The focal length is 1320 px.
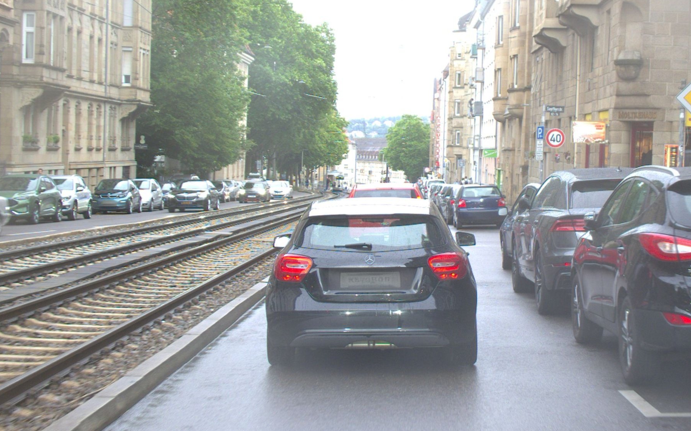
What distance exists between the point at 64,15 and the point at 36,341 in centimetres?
4734

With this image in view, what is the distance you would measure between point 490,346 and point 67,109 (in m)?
53.1

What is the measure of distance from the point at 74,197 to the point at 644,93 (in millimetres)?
20456

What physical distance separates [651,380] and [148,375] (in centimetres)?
371

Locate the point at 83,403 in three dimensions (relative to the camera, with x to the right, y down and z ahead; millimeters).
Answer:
(-1864, 1331, 9396)

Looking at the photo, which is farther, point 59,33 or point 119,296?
point 59,33

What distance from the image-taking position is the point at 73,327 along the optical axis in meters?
14.5

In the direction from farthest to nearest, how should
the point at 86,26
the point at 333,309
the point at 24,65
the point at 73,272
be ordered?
the point at 86,26 > the point at 24,65 > the point at 73,272 > the point at 333,309

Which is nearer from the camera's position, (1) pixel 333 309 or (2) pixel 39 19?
(1) pixel 333 309

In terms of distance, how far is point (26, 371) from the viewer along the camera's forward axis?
11.3m

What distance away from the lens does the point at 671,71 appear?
1541 inches

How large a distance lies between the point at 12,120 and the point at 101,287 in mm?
39976

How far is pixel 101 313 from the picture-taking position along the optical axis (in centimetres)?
1585

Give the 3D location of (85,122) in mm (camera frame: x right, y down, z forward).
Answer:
(-13192, -4672, 66885)

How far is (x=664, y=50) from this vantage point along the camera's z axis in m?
39.1

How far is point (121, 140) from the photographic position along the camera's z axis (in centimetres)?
7504

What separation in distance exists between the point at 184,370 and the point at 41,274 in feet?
34.1

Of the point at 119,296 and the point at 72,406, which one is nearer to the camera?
the point at 72,406

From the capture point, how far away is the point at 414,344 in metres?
10.3

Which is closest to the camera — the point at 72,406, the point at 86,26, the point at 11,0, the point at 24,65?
the point at 72,406

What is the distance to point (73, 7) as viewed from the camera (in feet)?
195

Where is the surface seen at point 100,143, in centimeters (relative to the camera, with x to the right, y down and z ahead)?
(-1300, -377, 7001)

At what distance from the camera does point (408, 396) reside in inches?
390
